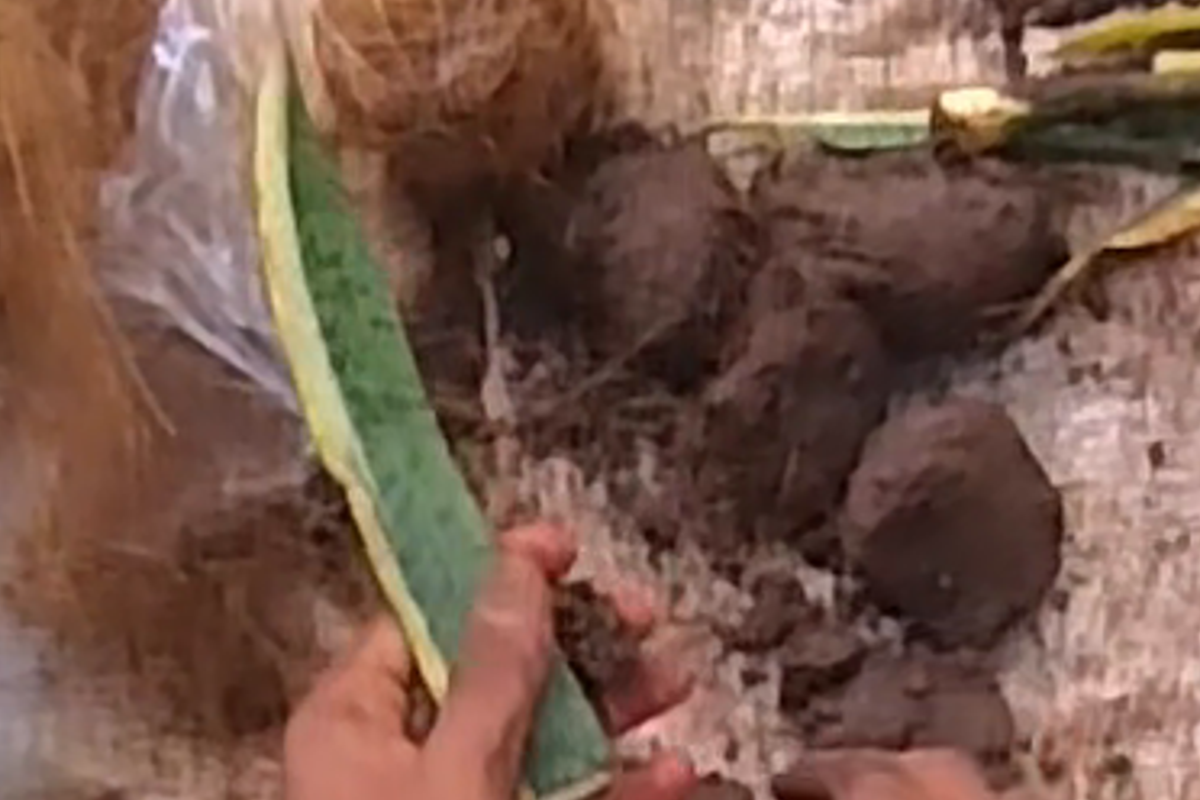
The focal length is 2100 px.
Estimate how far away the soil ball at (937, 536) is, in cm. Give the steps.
Opposite edges: (960, 394), (960, 649)
True size ≈ 8.3 cm
Size in pixels = 649 - 394 = 255 px
Depth = focal length * true size / size in pixels = 2100 * 8.3 / 255 = 68.4 cm
